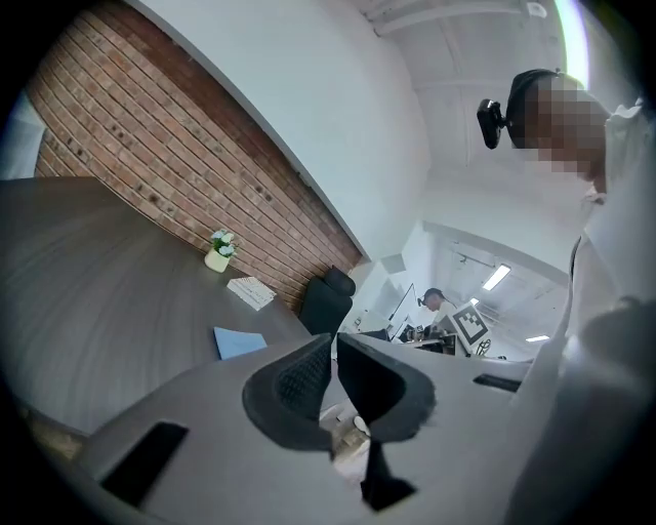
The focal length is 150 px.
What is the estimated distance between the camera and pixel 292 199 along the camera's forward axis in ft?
2.947

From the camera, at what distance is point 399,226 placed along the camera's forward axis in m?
1.538

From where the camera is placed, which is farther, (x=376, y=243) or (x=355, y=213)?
(x=376, y=243)

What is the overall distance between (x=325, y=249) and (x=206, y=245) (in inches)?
32.27

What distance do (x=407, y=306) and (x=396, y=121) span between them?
2.672 m

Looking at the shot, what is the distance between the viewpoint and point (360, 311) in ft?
5.274

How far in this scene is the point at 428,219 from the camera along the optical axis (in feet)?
4.711

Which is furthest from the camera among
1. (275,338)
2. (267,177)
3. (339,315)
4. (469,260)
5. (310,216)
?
(469,260)

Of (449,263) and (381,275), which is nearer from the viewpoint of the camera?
(381,275)

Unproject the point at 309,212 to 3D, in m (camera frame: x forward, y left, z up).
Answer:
(1.008, 0.139, 0.311)

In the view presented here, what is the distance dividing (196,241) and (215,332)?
0.571m

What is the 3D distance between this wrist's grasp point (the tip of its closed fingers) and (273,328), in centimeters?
53.0

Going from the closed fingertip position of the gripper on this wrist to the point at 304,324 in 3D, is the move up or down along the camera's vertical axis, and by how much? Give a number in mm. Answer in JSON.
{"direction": "down", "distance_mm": 438}

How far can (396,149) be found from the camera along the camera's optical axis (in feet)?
3.744

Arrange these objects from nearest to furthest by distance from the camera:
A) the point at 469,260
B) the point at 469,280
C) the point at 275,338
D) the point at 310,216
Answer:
the point at 275,338, the point at 310,216, the point at 469,260, the point at 469,280

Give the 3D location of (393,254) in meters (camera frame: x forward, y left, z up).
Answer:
(1.416, -0.606, 0.041)

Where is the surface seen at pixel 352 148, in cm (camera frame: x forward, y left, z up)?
(86.4, -14.4, 71.3)

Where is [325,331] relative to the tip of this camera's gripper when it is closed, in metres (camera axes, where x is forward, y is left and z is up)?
(1.128, 0.044, -0.563)

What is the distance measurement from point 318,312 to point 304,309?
13.0 cm

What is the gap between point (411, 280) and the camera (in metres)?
2.645

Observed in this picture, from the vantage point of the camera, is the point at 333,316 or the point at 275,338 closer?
the point at 275,338

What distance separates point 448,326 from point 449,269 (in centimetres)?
438.5

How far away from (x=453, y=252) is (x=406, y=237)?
95.59 inches

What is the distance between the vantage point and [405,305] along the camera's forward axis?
7.863 ft

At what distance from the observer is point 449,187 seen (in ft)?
4.768

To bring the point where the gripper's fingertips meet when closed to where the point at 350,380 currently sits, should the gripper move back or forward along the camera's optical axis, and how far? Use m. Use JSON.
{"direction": "back", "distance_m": 0.024}

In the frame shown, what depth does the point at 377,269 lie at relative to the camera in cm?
152.5
